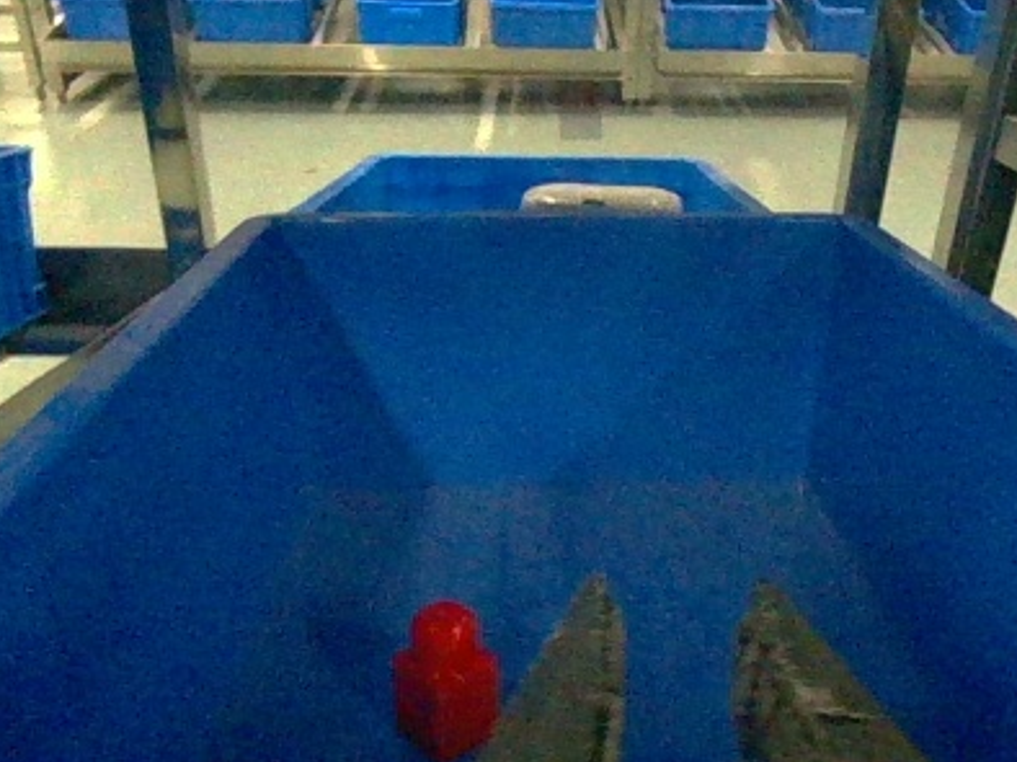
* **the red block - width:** 0.04 m
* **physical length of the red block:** 0.06 m
